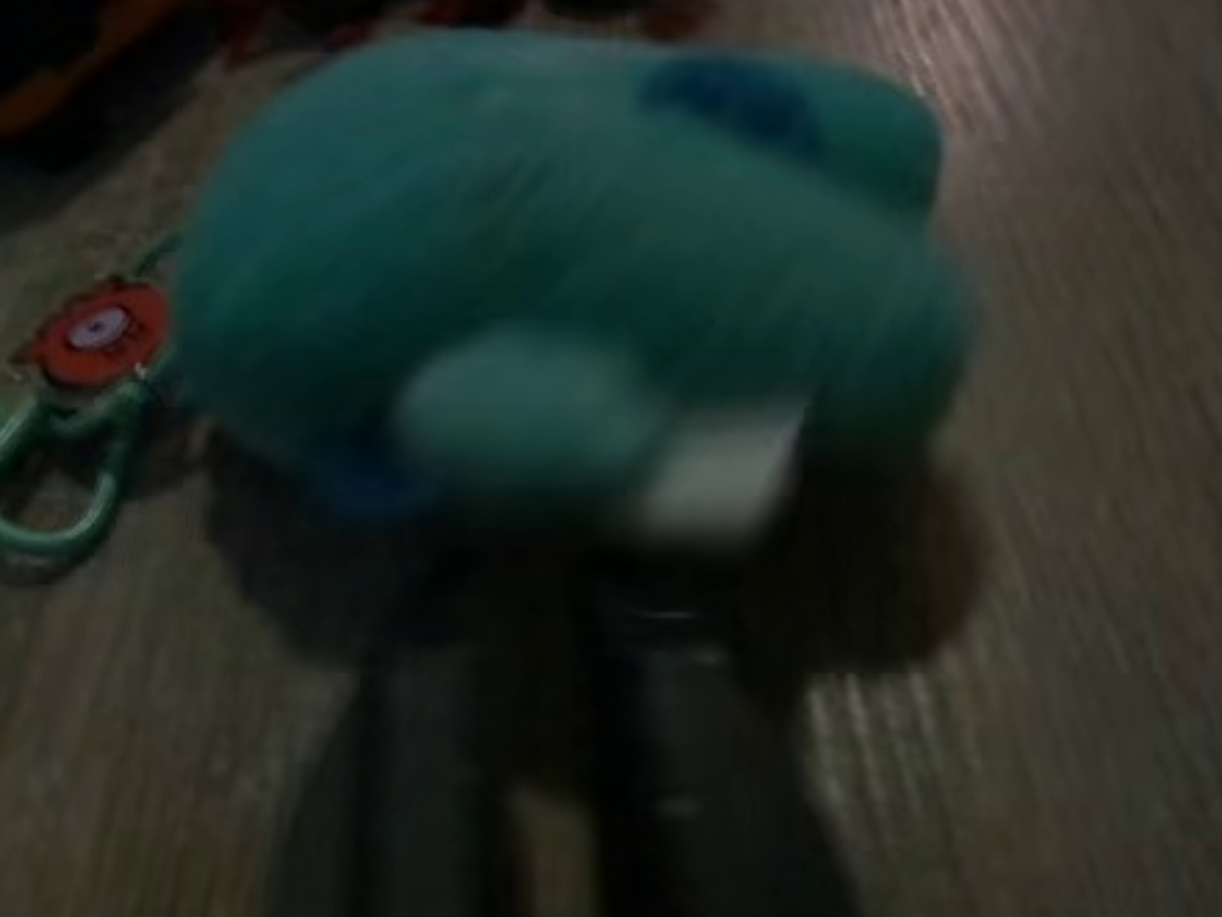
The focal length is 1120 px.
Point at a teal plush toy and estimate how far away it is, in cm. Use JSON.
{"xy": [500, 270], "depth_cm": 10.4}
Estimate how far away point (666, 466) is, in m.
0.099
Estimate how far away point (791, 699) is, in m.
0.108
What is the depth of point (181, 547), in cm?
14.9
